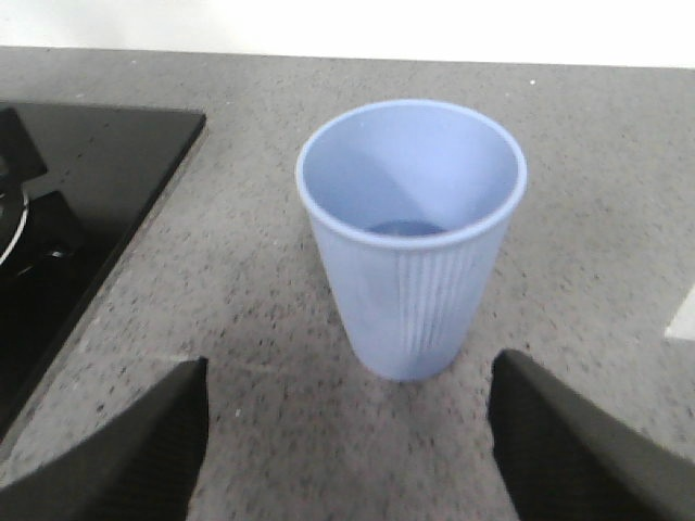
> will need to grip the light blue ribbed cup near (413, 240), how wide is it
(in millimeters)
74 mm
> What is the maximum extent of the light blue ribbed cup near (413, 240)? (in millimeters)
105 mm
